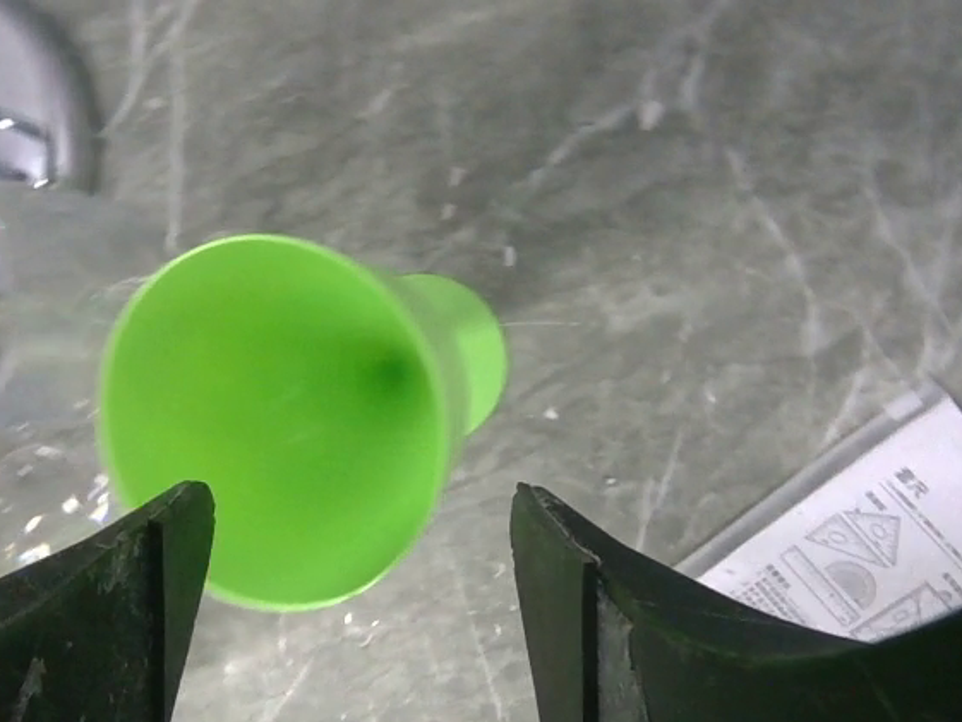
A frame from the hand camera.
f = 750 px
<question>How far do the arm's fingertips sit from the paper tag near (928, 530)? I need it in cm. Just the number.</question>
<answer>24.5</answer>
